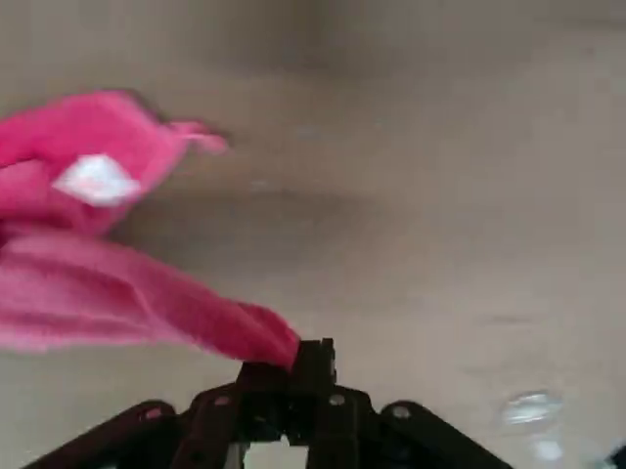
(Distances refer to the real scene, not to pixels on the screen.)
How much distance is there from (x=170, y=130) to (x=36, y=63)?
6.3 centimetres

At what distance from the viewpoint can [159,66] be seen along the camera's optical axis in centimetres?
17.9

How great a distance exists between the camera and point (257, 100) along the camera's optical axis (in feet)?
0.632

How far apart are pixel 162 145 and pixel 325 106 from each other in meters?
0.089

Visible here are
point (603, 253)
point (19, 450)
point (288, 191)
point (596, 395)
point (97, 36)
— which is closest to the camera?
point (97, 36)

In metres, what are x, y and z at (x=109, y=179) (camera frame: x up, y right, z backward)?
(0.033, -0.114, -0.208)

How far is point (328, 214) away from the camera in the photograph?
0.239 meters

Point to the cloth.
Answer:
[108,283]

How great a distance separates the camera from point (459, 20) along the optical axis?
17.8cm

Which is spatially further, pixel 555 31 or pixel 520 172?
pixel 520 172

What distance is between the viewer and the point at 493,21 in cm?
18.0

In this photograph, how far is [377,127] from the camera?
20.7 cm

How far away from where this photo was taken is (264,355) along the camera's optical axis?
129mm

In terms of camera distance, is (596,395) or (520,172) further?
(596,395)

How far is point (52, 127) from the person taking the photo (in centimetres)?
18.9

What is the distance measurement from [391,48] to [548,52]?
0.081 m

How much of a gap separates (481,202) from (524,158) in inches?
1.41

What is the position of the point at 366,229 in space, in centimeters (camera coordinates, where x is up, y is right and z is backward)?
(0.6, 3.3, -24.9)
